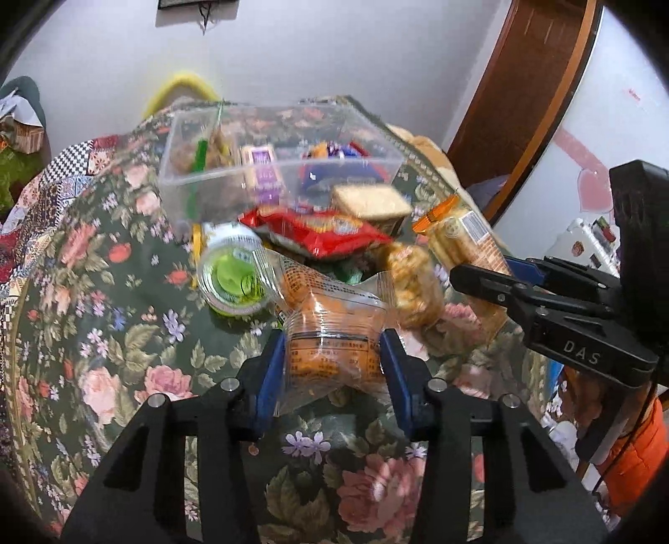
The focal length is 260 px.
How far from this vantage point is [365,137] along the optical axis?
0.313 meters

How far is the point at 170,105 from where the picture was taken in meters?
0.923

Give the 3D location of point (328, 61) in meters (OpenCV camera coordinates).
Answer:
(-0.038, -1.209, 1.125)

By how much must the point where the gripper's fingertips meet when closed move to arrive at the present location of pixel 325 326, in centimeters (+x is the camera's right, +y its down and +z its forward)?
(-0.4, -1.1, -2.3)

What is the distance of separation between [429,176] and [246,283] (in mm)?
342

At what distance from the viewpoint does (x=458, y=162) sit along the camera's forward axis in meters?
1.955

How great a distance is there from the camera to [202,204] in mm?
205

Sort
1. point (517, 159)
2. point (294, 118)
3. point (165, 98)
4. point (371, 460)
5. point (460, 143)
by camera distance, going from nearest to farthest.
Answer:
point (371, 460) < point (294, 118) < point (165, 98) < point (517, 159) < point (460, 143)

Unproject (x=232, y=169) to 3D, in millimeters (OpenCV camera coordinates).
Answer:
(-86, -84, 192)

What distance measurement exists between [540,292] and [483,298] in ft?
0.116

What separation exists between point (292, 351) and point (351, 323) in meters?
0.029

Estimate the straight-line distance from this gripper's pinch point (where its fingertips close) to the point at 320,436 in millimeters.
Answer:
68

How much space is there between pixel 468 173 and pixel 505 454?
233.9cm

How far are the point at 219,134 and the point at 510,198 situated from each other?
4.528 feet

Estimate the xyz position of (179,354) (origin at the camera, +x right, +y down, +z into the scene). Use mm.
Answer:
(-118, 64, 162)

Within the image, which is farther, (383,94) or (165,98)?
(383,94)

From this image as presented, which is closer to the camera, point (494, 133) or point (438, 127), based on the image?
point (494, 133)

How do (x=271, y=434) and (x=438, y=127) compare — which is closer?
(x=271, y=434)

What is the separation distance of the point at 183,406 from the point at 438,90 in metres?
2.248

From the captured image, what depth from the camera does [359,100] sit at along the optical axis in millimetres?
1430

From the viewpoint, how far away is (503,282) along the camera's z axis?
4.77 inches

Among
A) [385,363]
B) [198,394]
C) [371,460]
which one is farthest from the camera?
[198,394]

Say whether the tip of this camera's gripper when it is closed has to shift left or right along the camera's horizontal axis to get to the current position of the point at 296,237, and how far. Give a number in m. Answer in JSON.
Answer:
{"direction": "left", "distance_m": 0.027}

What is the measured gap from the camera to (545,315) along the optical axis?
8.4 cm

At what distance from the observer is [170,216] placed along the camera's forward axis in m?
0.195

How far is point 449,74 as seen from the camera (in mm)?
1421

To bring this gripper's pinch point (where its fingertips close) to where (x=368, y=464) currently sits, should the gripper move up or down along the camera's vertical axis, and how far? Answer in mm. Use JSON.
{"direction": "down", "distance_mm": 81}
